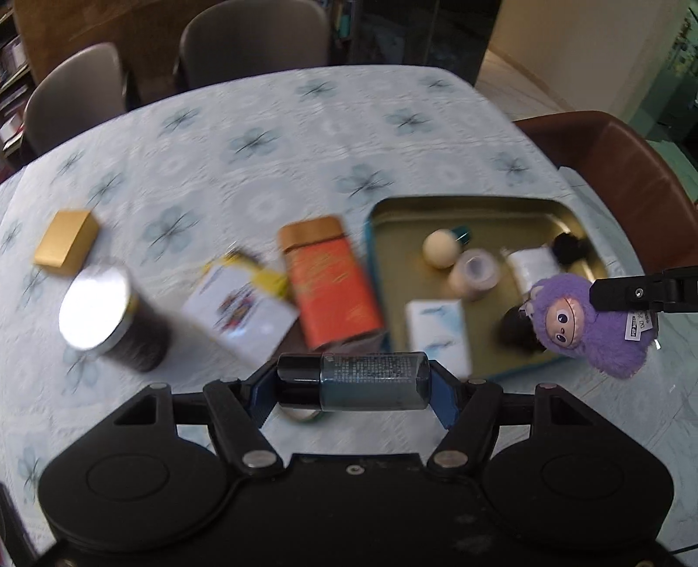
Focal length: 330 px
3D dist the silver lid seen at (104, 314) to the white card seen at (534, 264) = 44 cm
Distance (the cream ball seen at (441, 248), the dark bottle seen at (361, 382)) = 24 cm
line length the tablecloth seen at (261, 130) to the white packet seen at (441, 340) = 40 cm
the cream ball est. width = 4 cm
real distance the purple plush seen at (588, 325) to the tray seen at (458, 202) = 25 cm
